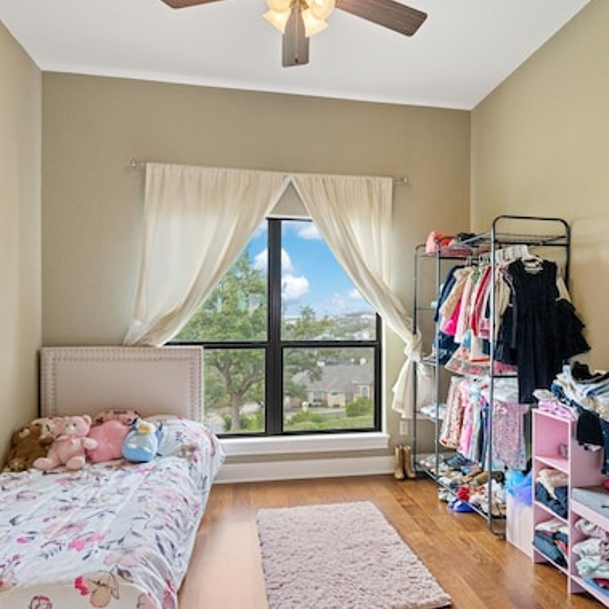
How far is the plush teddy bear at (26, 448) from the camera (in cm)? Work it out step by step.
Opposite edges: (5, 465), (52, 426)
True span ~ 35.2 cm
Span in the image = sqrt((52 - 5)**2 + (465 - 426)**2) = 61 px
Focal length ~ 510 px
Depth = focal length * true span / span in the image = 510 * 35.2 / 61 = 294.3 cm
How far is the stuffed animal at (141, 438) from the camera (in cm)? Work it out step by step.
Opposite edges: (141, 419), (141, 463)
True span ~ 25.3 cm
Span in the image = 463 - 419 = 44 px
Depth = focal length * true span / span in the image = 510 * 25.3 / 44 = 293.2 cm
